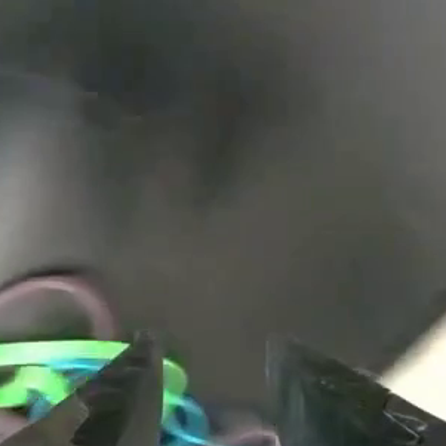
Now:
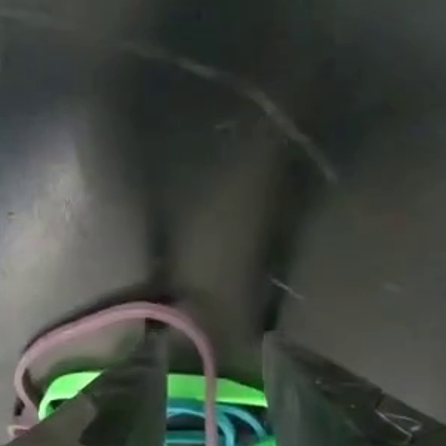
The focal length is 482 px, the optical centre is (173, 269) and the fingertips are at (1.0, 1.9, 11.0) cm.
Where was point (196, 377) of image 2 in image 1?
[100, 342]
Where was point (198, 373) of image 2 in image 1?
[98, 337]
